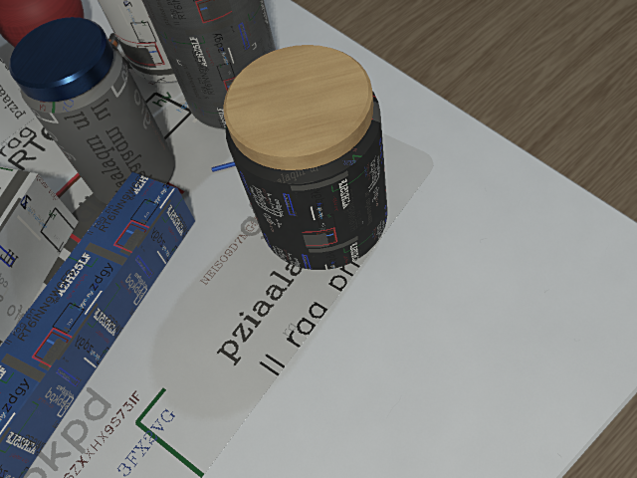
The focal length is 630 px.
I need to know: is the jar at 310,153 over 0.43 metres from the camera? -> nope
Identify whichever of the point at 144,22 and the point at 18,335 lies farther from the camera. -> the point at 144,22
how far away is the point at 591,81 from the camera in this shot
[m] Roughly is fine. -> ~1.59 metres
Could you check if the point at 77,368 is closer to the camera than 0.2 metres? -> nope
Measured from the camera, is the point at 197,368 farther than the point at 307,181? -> yep
